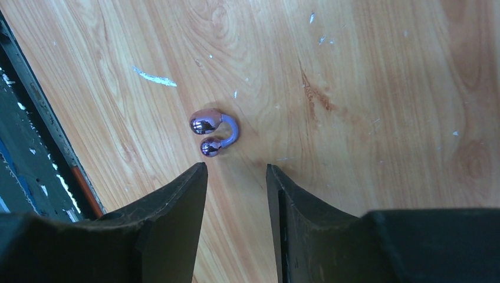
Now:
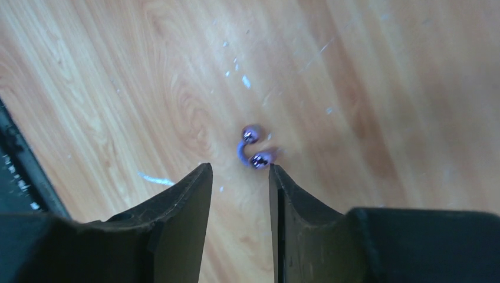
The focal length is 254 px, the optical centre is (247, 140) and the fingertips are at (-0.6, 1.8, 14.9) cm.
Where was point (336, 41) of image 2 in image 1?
out of view
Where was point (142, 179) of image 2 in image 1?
[139, 76]
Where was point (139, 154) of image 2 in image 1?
[136, 42]
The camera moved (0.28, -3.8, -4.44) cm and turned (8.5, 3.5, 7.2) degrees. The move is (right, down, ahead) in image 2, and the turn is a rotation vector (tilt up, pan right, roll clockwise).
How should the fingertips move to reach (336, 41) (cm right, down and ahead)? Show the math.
Same point in image 1: out of view, so can't triangulate
Estimated depth ≈ 14.2 cm
Right of the camera = (x - centre x) * depth / focal length = (336 - 247) * 14.2 / 254 = 5.0 cm
Down from the camera = (y - centre y) * depth / focal length = (41 - 140) * 14.2 / 254 = -5.5 cm
Offset = (right, down, depth) - fingertips = (5.0, -5.5, 14.2) - (-0.6, 1.8, 14.9) = (5.6, -7.3, -0.7) cm
Between the fingers? no
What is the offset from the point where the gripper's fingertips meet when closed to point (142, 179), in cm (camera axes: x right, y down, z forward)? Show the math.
Same point in image 1: (139, 76)
Lens distortion: small
With the camera's turn undone = (139, 76) rotated by (-8.5, -3.5, -7.2) degrees = (118, 129)
Shift in y = 129 - 179 = -50 px
Pixels from centre = 129 - 140 = -11 px
Depth = (focal length * move down - pixels from centre * move ahead) / shift = (254 * (-3.8) - (-11) * (-4.44)) / (-50) = (-965.2 - 48.84) / (-50) = -1014.04 / (-50) = 20.3 cm
Right of the camera = (x - centre x) * depth / focal length = (142 - 247) * 20.3 / 254 = -8.4 cm
Down from the camera = (y - centre y) * depth / focal length = (179 - 140) * 20.3 / 254 = 3.1 cm
Offset = (right, down, depth) - fingertips = (-8.4, 3.1, 20.3) - (-0.6, 1.8, 14.9) = (-7.8, 1.3, 5.4) cm
Between the fingers? no
